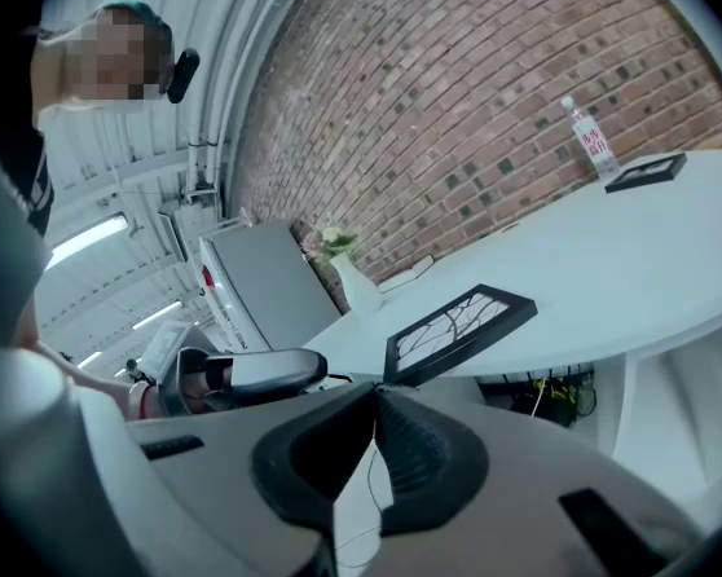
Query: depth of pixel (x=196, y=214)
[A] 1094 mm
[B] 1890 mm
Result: [B] 1890 mm
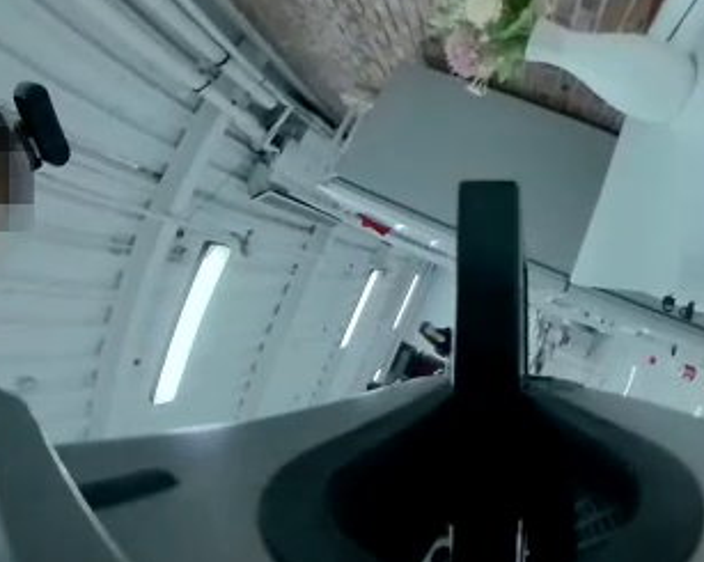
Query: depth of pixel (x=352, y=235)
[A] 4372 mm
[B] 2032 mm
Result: [A] 4372 mm
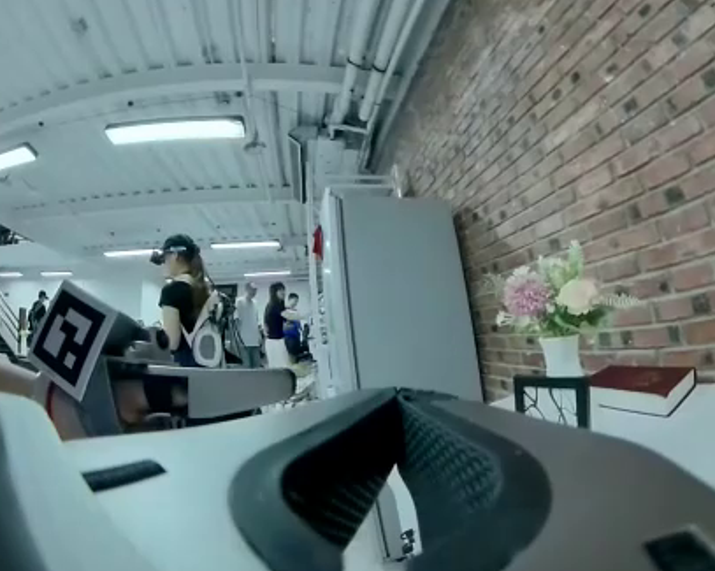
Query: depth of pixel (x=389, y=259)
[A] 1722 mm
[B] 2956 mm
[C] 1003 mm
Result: [C] 1003 mm
